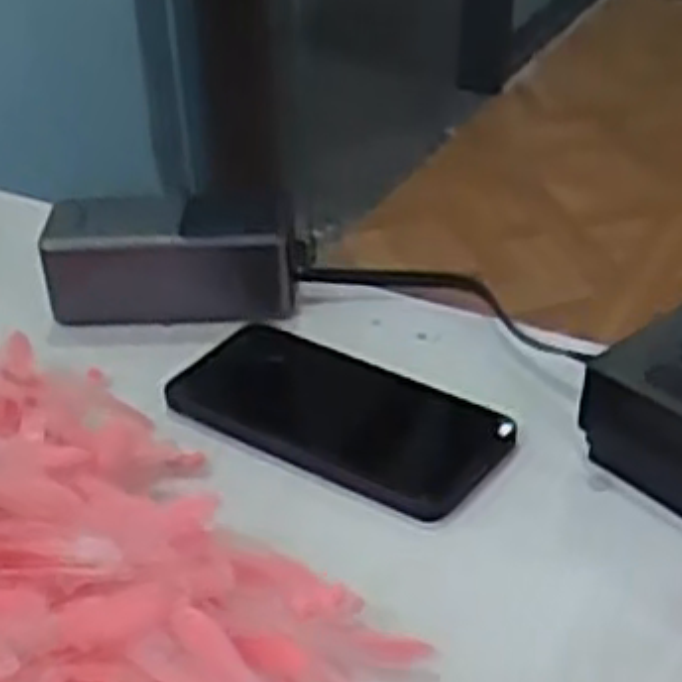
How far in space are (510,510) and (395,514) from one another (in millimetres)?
49

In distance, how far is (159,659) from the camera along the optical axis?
423 millimetres

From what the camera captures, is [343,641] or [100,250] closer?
[343,641]

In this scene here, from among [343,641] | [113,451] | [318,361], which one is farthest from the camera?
[318,361]

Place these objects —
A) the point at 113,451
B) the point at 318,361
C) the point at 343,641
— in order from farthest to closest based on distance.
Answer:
the point at 318,361 > the point at 113,451 > the point at 343,641

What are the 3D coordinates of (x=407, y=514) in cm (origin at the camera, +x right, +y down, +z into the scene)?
(2.8, 7.4, 52.7)

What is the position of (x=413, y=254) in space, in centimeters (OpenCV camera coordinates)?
(15.3, -17.7, 268.4)

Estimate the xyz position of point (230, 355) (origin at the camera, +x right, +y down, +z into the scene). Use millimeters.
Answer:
(-56, 8, 632)

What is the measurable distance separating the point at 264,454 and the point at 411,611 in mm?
122

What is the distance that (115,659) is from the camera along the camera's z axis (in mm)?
421

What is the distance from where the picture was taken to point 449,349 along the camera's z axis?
637mm

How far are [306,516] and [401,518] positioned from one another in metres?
0.041

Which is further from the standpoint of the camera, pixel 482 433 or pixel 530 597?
pixel 482 433

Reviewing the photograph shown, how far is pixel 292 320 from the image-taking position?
65.5 centimetres

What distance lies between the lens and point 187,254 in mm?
645

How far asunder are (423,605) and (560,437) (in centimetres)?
12.3

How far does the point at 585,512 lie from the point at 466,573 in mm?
70

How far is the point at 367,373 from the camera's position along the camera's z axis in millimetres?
616

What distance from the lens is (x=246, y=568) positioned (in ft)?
1.542

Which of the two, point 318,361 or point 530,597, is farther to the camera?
point 318,361

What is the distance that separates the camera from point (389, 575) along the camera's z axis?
1.615 feet

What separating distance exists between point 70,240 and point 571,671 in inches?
13.50

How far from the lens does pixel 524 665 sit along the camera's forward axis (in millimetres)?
455
